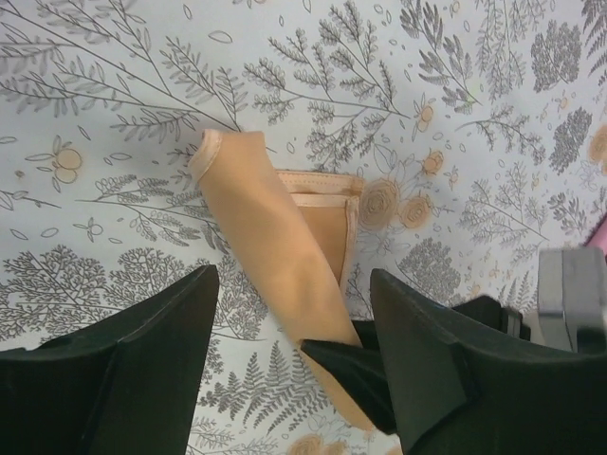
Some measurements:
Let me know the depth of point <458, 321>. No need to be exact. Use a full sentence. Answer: Point <458, 321> sits 4 in from the camera.
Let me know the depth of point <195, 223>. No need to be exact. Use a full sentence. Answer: Point <195, 223> sits 8 in from the camera.
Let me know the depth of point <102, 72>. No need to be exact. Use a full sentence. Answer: Point <102, 72> sits 6 in from the camera.
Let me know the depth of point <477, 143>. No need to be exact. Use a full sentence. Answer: Point <477, 143> sits 12 in from the camera.
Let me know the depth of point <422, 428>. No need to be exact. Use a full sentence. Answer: Point <422, 428> sits 3 in from the camera.
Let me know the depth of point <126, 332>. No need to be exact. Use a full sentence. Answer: Point <126, 332> sits 3 in from the camera.
